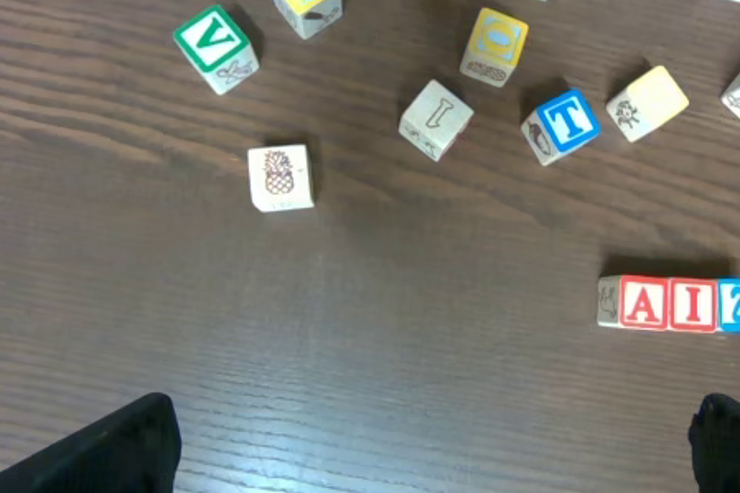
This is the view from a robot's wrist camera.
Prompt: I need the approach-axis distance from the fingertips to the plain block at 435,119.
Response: About 8.9 in

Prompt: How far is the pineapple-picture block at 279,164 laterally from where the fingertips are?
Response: Left 3.1 in

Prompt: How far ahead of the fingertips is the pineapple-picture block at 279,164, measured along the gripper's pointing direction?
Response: About 7.9 in

